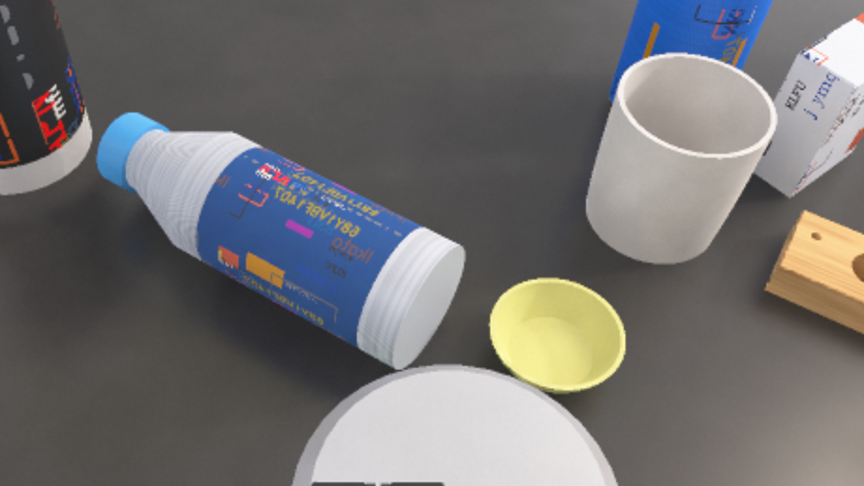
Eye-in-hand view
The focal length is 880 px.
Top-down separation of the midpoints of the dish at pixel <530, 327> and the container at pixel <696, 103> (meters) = 0.092
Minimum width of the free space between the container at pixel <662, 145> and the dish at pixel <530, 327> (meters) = 0.038
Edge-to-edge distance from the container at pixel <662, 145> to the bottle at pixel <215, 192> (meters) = 0.072
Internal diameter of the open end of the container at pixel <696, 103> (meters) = 0.056
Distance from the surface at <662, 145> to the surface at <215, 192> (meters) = 0.163
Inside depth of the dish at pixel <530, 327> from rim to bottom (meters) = 0.013
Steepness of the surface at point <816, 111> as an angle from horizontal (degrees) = 90
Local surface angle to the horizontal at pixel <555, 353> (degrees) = 0
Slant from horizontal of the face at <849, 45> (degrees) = 0
